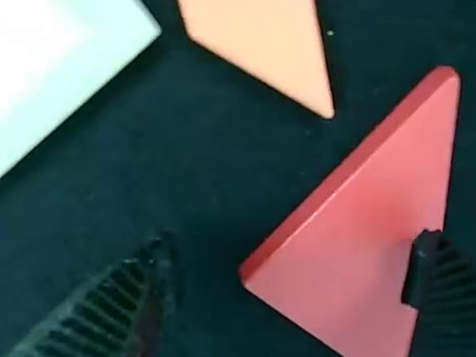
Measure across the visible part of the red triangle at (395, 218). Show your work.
Actual size: about 6.2 cm
Edge pixels: (314, 334), (454, 134)
Size in pixels = sqrt((454 - 314)^2 + (334 - 134)^2) = 244 px
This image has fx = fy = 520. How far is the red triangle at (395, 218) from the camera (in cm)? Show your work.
Distance = focal length * actual size / size in pixels = 520 * 6.2 / 244 = 13.2 cm
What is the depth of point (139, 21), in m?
0.11
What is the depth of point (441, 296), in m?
0.10
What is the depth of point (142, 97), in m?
0.12
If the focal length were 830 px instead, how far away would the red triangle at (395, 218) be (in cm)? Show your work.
Distance = focal length * actual size / size in pixels = 830 * 6.2 / 244 = 21.1 cm
